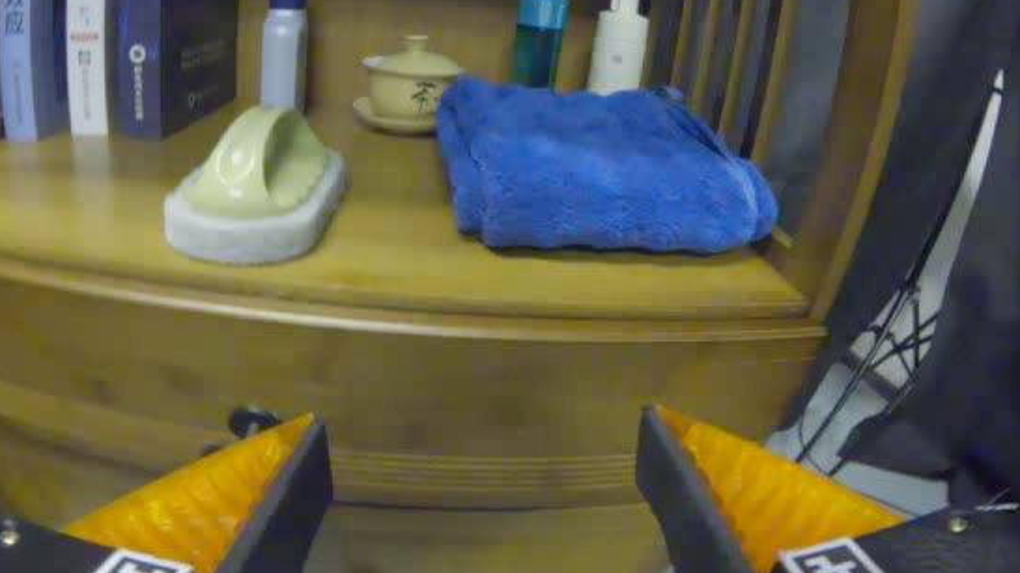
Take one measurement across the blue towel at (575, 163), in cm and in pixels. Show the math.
Real size ≈ 17.1 cm
Edges: (446, 160), (756, 169)
Apparent size = √((756 − 446)² + (169 − 160)²) = 310 px
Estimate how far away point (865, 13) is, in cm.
24.0
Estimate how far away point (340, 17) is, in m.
0.55
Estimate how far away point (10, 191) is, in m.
0.29
